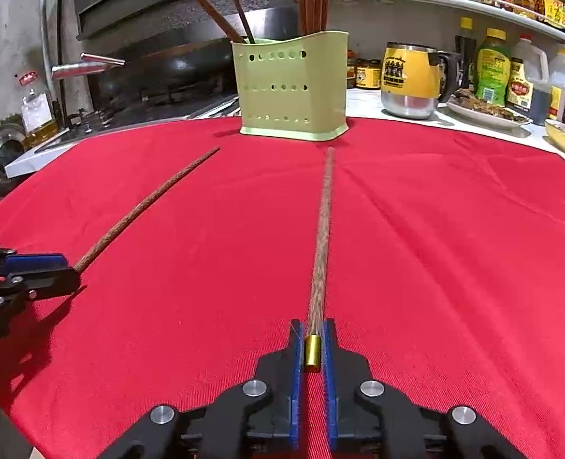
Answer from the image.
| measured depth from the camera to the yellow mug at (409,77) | 40cm |
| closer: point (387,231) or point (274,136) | point (387,231) |
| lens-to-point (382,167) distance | 27cm |
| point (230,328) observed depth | 14cm |
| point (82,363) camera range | 12cm |
